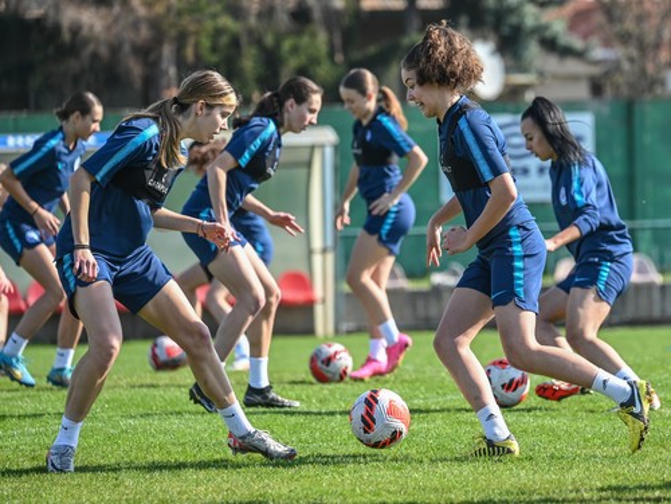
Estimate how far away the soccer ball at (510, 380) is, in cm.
1715.6
